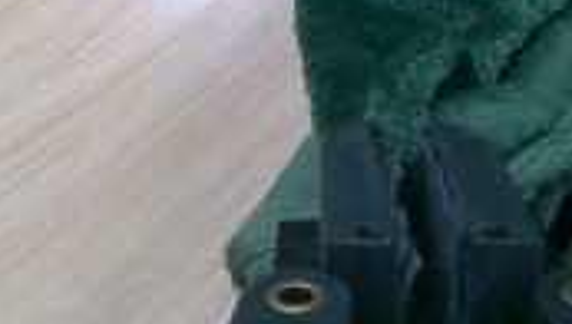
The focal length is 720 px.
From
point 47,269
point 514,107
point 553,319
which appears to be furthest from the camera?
point 47,269

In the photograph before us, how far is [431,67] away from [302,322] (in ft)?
0.184

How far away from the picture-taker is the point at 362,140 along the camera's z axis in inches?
3.84

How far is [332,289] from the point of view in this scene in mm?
72

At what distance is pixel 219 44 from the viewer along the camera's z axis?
0.771ft

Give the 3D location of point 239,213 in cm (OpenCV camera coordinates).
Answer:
(-1.3, 1.4, 20.2)

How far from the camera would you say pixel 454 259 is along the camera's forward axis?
0.254 feet

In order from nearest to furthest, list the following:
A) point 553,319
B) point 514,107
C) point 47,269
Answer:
point 553,319 < point 514,107 < point 47,269

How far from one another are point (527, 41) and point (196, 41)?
0.137m

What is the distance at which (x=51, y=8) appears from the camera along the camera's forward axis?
0.841 ft

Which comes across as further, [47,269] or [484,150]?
[47,269]

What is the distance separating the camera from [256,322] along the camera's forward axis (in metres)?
0.067

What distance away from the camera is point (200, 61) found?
23.3cm

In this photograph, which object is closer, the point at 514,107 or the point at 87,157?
the point at 514,107

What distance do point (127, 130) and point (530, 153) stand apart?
5.59 inches

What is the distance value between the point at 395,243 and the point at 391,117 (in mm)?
32

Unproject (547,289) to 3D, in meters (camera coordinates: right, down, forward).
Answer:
(0.026, 0.012, 0.069)

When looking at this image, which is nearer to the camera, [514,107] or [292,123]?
[514,107]

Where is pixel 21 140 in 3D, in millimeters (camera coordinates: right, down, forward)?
(-82, -7, 227)

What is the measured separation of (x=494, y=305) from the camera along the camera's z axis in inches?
2.98

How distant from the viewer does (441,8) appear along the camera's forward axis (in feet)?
0.369

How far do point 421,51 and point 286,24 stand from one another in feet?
0.415
